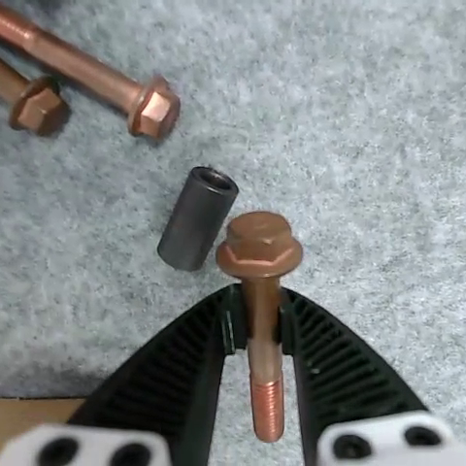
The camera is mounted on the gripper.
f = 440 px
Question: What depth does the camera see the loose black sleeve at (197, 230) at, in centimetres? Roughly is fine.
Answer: 16 cm

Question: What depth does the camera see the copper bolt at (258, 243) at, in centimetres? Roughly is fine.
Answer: 11 cm

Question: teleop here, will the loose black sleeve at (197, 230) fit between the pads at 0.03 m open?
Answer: yes

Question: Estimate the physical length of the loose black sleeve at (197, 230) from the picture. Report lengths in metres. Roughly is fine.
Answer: 0.04 m

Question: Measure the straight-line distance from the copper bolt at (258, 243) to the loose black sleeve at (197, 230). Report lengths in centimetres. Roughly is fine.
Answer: 5 cm

